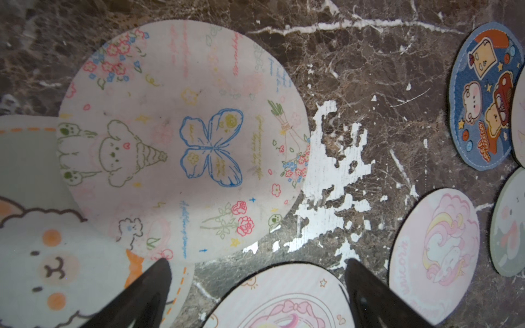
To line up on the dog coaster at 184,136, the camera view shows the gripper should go up.
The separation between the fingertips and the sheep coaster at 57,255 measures five inches.
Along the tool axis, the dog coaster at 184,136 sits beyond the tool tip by three inches.
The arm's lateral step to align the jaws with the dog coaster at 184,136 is two inches to the left.
